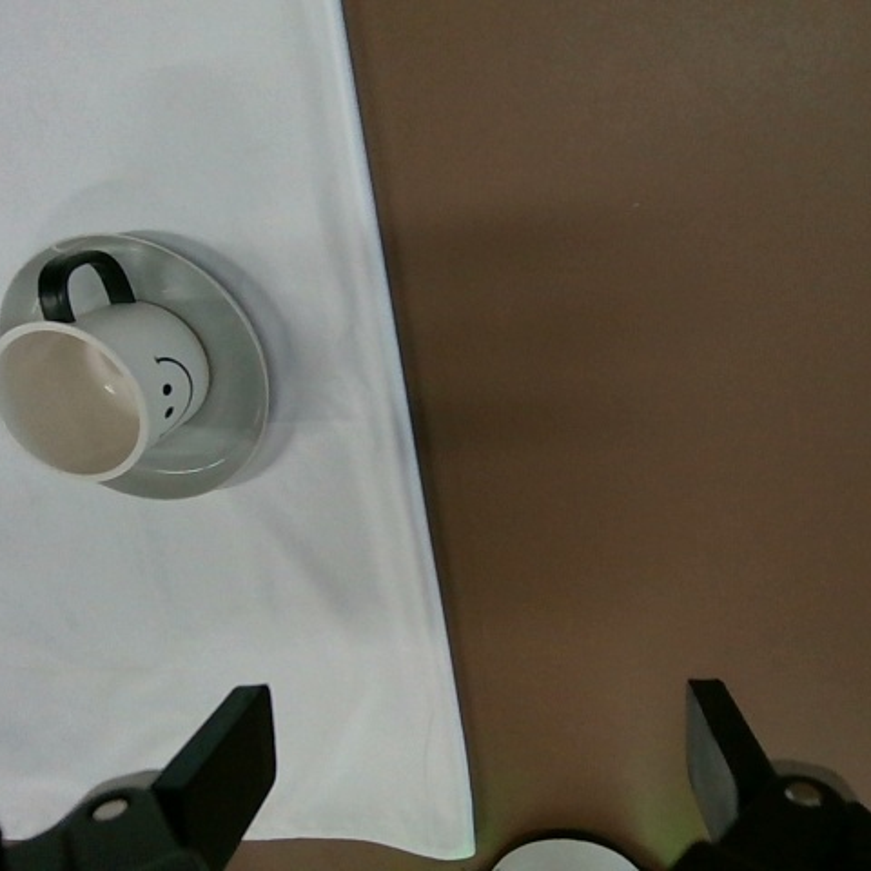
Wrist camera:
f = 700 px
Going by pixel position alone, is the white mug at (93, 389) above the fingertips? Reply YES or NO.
YES.

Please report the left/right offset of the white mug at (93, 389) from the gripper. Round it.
About 28 centimetres left.

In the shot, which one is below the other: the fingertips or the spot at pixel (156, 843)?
In the shot, the spot at pixel (156, 843) is below the fingertips.

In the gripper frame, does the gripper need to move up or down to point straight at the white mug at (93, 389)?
It's up in the gripper's frame.

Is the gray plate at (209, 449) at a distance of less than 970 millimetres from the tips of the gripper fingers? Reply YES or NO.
YES

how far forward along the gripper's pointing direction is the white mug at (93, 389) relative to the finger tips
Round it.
Around 33 centimetres forward.

